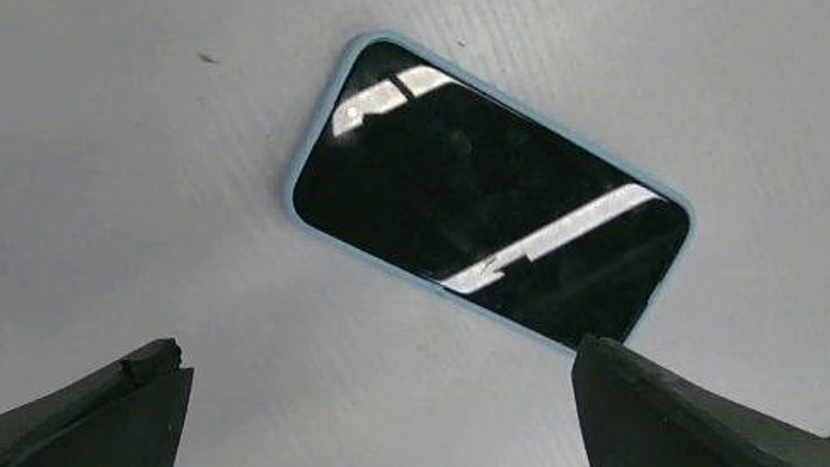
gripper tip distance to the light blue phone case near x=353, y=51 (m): 0.127
